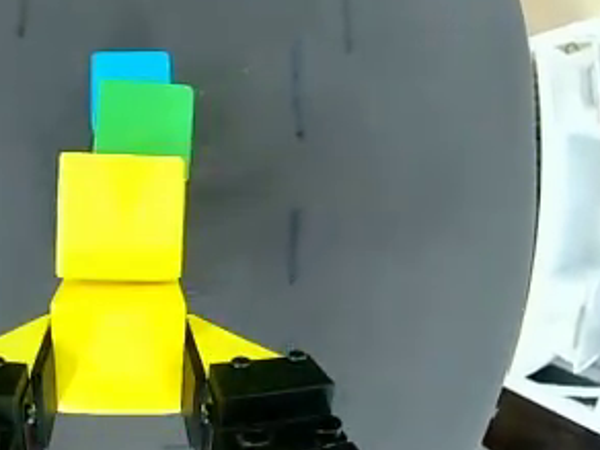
Q: From the viewpoint of this shot, is the point at column 391, row 354 under 100 mm away?
A: no
Q: Let me know the depth of the stacked yellow cube at pixel column 122, row 214. In mm, please.
A: 92 mm
Q: If you stretched a string from the stacked yellow cube at pixel column 122, row 214 straight to the point at column 391, row 354, how long would it be (mm)?
A: 203 mm
